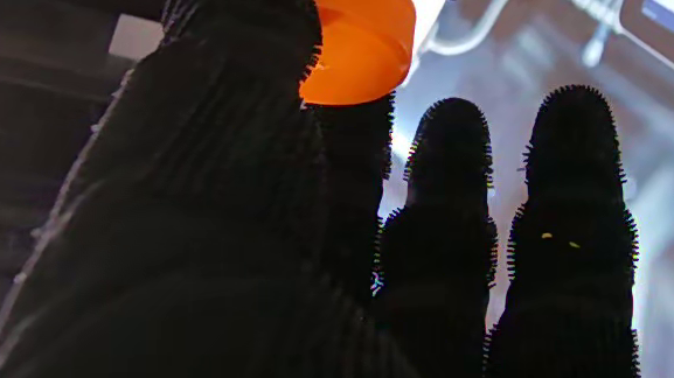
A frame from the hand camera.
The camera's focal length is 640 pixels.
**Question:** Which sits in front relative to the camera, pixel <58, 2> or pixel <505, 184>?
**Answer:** pixel <505, 184>

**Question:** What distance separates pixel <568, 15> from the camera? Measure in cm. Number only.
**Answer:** 83.9

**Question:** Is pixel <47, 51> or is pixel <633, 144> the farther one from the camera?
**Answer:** pixel <47, 51>

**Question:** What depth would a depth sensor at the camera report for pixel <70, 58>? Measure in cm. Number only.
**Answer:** 404.6

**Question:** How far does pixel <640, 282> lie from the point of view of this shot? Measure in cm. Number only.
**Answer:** 70.0

